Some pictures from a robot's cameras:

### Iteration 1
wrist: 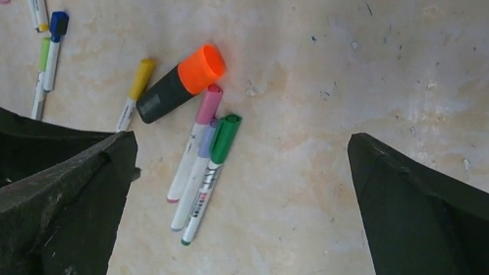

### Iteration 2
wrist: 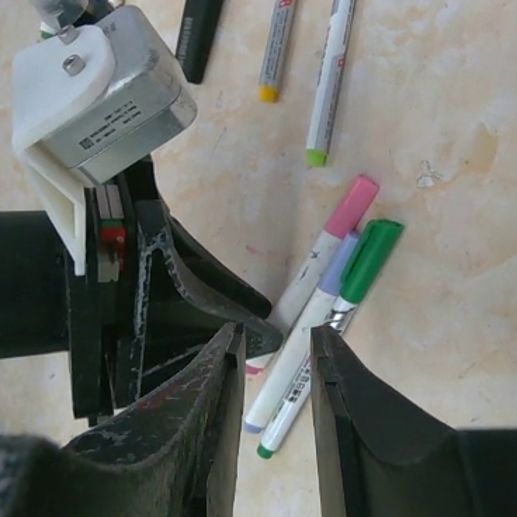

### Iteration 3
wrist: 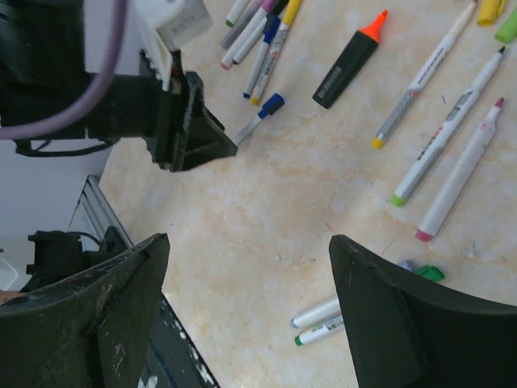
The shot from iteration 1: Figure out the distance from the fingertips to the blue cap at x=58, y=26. 12.5 in
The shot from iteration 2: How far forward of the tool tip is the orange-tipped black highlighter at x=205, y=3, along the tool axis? 10.0 in
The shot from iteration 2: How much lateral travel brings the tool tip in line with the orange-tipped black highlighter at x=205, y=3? left 1.9 in
